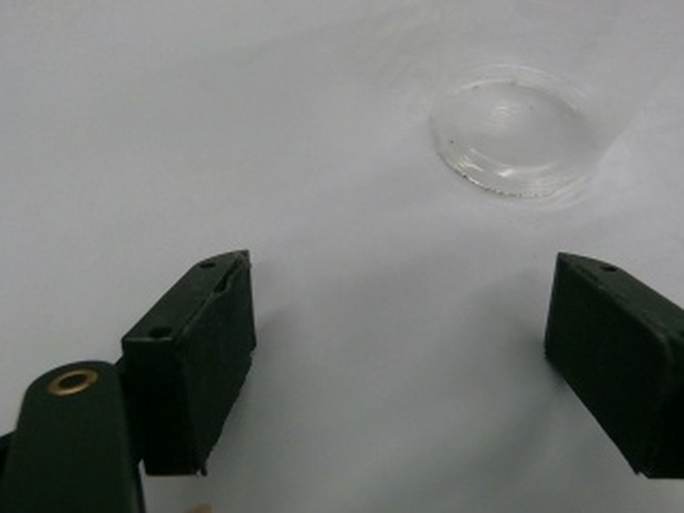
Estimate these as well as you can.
The point at (90, 223) appears at a camera distance of twelve centimetres.
The point at (169, 291) appears at a camera distance of seven centimetres.
The point at (437, 437) appears at a camera distance of nine centimetres.
